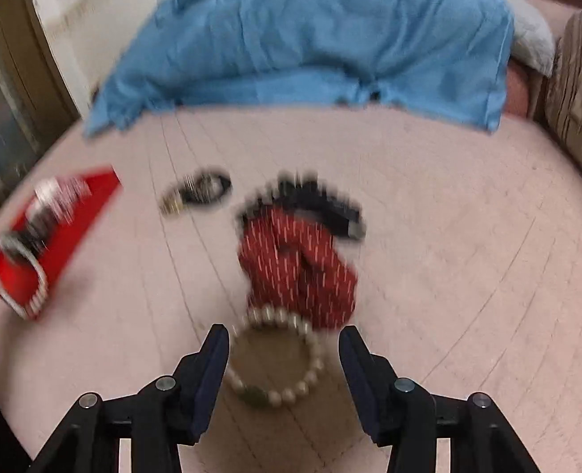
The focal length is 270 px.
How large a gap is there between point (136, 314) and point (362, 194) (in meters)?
0.235

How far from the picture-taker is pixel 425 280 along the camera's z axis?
0.190 metres

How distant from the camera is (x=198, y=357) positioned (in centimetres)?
8.8

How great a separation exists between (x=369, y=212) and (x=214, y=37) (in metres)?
0.464

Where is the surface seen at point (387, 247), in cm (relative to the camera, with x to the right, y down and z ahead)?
(7.9, 0.8, 21.6)

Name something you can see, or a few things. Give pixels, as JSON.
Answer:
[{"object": "pearl bracelet", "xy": [276, 360]}]

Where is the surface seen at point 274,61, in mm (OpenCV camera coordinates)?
(-26, -325, 430)

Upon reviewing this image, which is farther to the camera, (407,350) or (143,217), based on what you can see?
(143,217)

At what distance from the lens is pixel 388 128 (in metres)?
0.341

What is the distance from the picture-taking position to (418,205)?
0.241 metres

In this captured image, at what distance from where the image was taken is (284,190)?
0.220 metres

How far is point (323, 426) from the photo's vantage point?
132 mm

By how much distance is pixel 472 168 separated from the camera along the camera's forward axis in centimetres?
26.8

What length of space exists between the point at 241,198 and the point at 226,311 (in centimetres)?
12.9

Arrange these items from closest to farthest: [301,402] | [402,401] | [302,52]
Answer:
[402,401] → [301,402] → [302,52]

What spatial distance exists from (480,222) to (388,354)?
0.532ft

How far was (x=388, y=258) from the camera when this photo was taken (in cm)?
20.8

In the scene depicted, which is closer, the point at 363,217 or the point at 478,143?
the point at 363,217
